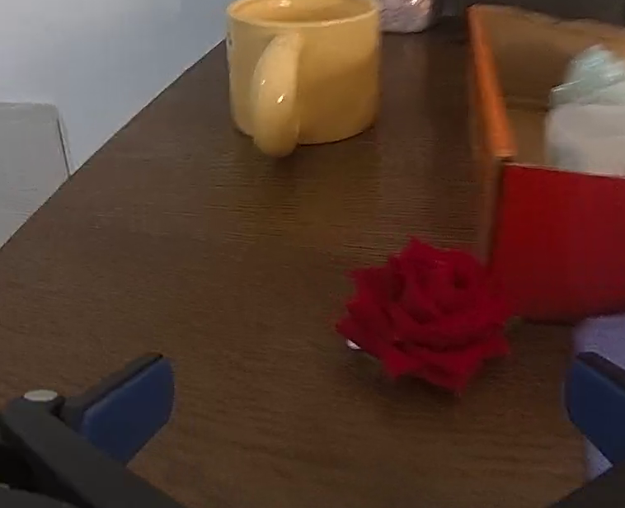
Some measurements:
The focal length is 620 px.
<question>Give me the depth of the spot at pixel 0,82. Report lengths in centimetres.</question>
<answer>85.2 centimetres</answer>
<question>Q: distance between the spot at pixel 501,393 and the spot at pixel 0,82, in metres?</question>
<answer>0.908 metres</answer>
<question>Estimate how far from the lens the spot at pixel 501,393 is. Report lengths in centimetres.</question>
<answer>21.1 centimetres</answer>
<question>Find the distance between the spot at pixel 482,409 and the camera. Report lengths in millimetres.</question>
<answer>206 millimetres</answer>
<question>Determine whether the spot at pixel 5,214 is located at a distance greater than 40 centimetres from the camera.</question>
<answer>yes</answer>
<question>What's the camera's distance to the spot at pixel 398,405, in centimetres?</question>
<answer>21.1 centimetres</answer>
